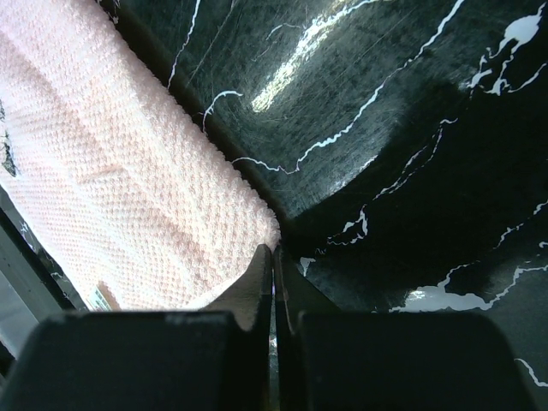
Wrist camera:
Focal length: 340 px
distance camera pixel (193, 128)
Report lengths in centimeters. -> about 14.7 cm
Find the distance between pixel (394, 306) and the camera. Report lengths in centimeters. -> about 13.0 cm
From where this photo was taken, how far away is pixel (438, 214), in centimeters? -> about 10.6 cm
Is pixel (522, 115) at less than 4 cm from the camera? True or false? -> false
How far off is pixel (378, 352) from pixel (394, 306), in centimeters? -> about 10.7 cm
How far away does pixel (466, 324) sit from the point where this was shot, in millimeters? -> about 34 mm
